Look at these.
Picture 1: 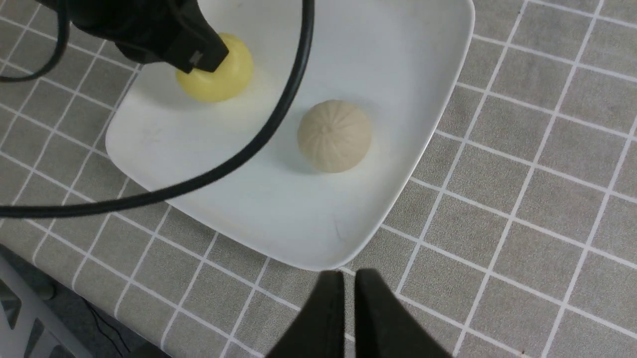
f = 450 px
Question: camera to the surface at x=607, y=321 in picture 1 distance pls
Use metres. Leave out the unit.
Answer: 0.278

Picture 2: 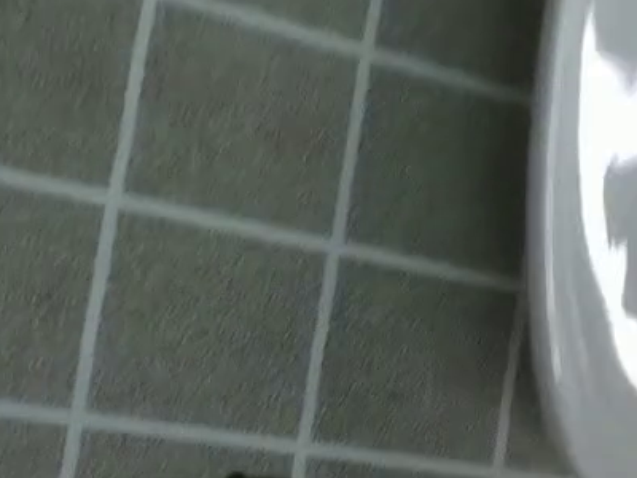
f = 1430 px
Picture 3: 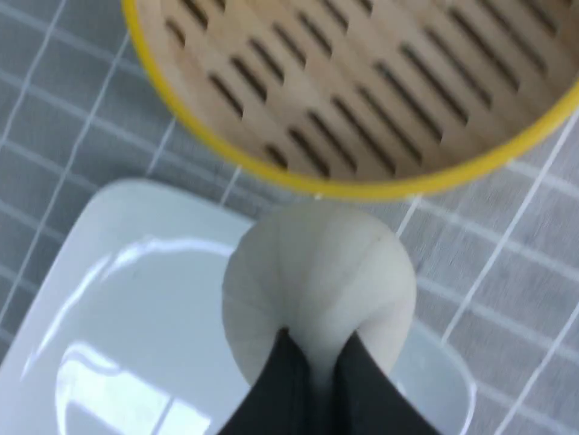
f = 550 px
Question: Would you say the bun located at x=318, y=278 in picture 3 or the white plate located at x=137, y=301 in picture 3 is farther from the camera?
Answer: white plate

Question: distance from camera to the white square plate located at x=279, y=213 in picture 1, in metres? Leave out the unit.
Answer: 0.340

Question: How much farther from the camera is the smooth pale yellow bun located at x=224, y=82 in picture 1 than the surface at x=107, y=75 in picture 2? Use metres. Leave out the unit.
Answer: 0.105

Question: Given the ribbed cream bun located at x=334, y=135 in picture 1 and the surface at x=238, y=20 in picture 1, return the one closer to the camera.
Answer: ribbed cream bun located at x=334, y=135 in picture 1

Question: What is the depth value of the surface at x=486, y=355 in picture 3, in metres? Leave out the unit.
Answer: 0.288

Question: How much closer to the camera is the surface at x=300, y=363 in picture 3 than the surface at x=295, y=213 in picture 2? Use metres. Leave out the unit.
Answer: 0.161

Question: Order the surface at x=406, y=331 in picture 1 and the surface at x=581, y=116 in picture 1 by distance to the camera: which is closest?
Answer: surface at x=406, y=331 in picture 1

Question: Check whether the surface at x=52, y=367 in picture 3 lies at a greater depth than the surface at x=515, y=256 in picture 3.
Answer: yes

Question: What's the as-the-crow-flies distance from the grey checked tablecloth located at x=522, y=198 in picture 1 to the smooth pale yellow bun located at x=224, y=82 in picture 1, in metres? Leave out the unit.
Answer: 0.228

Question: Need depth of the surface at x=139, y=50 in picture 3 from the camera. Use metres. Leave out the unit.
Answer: 0.257

